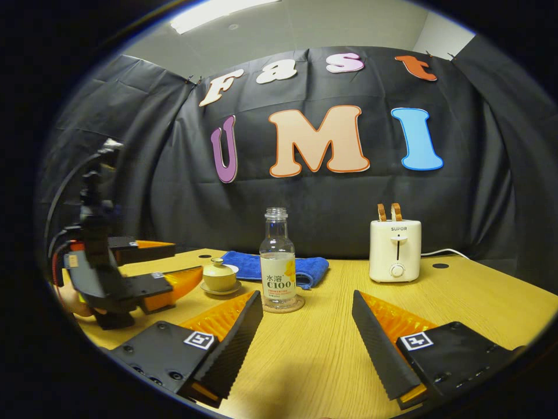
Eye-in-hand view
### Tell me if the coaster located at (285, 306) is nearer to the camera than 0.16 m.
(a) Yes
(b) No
(b)

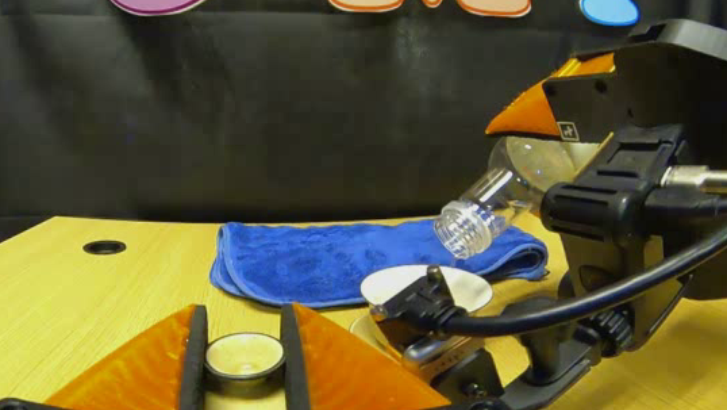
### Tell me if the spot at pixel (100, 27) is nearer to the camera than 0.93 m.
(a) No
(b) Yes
(b)

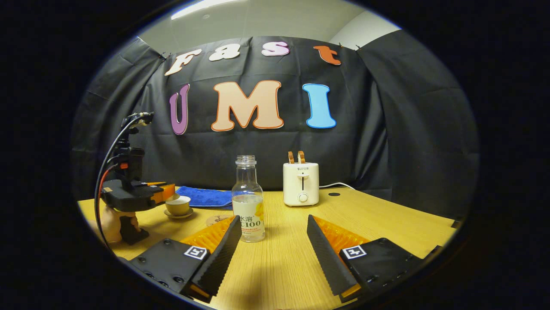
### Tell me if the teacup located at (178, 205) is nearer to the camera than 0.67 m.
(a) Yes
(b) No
(a)

